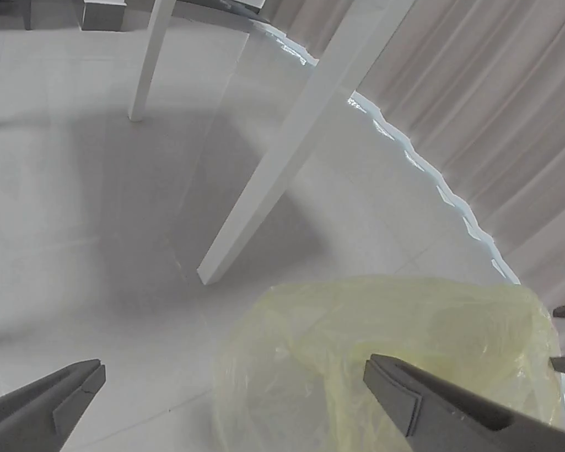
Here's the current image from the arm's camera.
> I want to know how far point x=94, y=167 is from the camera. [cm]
Roughly 38.6 centimeters.
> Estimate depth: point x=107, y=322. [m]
0.274 meters or so.
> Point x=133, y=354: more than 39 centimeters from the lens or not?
no
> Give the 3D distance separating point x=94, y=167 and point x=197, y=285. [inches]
That's roughly 10.1 inches.
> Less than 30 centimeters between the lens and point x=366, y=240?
no
